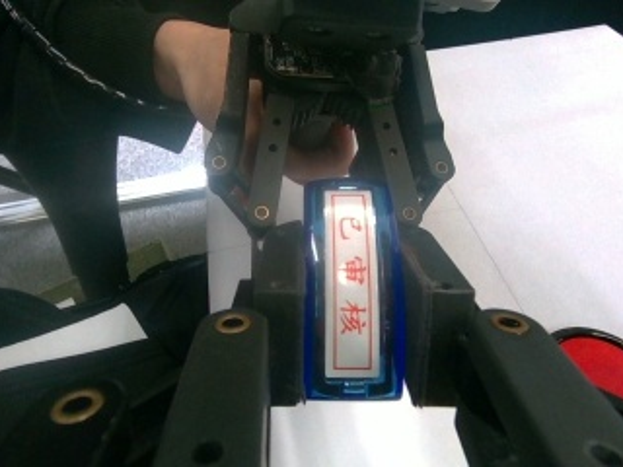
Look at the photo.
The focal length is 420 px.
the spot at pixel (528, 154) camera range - 0.37 metres.
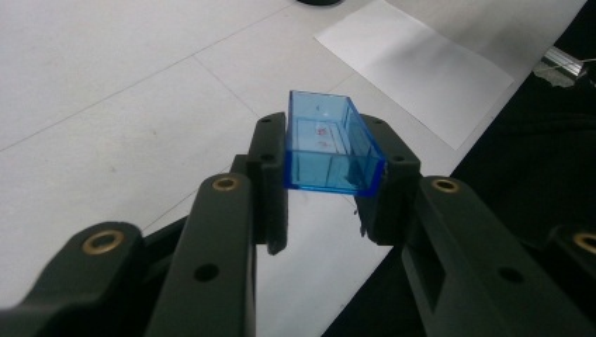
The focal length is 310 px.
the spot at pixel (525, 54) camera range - 0.30 metres.
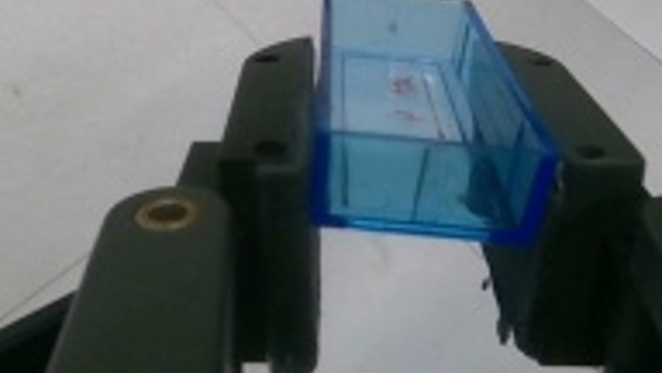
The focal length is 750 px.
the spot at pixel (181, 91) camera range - 0.21 metres.
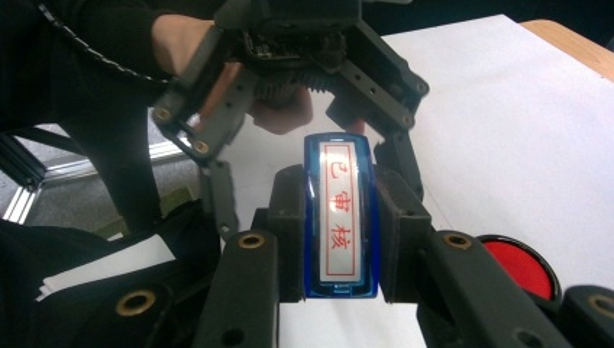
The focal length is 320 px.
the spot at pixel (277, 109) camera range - 0.21 metres.
